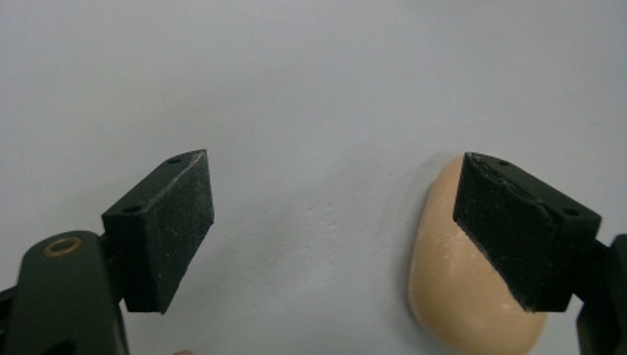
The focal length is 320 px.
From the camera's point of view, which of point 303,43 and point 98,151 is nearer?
point 98,151

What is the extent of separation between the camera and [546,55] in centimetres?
21.9

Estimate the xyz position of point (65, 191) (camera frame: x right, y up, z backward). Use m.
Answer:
(-0.102, -0.006, -0.131)

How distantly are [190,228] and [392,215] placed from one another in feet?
0.31

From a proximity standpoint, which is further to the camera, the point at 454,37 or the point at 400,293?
the point at 454,37

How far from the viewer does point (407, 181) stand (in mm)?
160

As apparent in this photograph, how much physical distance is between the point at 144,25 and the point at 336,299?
172 millimetres

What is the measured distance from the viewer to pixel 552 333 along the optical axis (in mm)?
141

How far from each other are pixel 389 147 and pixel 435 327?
86 mm

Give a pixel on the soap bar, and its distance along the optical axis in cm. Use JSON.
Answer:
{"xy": [451, 281], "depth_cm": 12.0}

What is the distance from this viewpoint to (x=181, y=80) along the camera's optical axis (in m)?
0.16

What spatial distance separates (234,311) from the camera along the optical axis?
0.12m

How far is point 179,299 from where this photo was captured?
12.2cm

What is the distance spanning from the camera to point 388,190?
0.16 meters

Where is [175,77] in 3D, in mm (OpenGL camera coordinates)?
(-71, 51, -163)

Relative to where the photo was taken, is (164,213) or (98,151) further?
(98,151)

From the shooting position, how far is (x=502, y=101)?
194 millimetres
